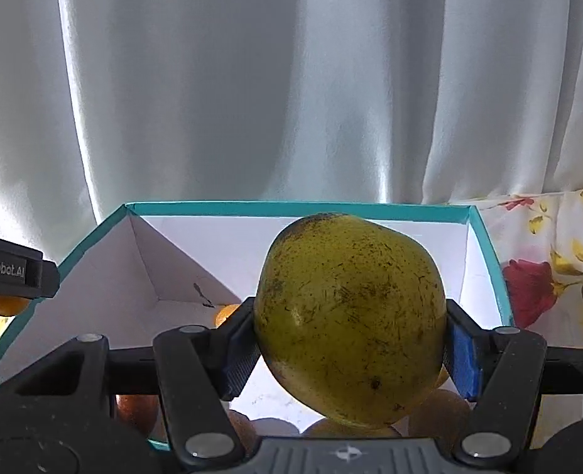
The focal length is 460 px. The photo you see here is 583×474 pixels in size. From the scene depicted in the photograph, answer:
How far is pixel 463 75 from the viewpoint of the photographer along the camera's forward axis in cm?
40.9

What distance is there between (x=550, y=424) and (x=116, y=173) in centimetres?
41.4

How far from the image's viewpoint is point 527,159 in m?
0.470

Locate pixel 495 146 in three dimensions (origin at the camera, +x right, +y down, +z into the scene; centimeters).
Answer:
(21.6, -9.5, 46.0)

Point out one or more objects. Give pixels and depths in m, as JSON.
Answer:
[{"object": "big speckled yellow-green mango", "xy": [350, 317], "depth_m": 0.103}]

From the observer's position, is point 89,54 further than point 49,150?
No

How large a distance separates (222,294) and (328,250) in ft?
1.036

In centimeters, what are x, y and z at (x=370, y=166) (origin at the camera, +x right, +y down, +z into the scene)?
(7.9, -7.0, 46.5)

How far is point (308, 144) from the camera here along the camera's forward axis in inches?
17.80

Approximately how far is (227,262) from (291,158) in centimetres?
13.2

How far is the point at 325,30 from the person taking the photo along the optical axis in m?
0.385

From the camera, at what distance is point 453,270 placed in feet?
1.121

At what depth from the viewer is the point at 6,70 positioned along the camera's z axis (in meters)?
0.363

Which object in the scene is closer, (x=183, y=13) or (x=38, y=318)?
(x=38, y=318)

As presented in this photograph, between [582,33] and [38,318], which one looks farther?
[582,33]

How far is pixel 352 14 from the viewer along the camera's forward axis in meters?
0.372

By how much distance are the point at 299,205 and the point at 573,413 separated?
0.784 ft

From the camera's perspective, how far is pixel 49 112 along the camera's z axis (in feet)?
1.299
